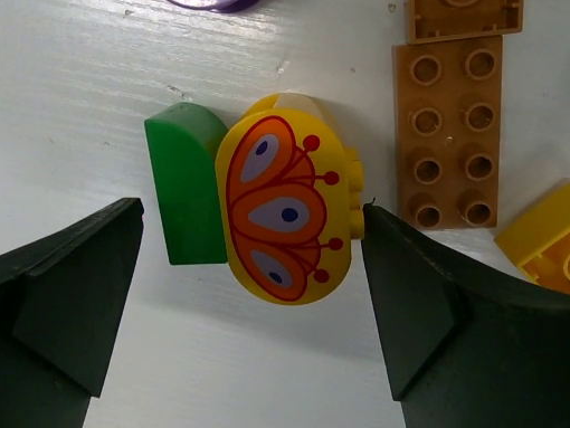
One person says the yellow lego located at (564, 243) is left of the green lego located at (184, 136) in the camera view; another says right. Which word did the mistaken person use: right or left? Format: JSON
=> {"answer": "left"}
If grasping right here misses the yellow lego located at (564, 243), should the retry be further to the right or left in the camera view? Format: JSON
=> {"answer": "right"}
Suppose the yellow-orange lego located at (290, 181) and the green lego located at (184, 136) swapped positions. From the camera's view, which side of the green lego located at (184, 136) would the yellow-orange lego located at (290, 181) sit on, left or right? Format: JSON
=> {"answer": "left"}
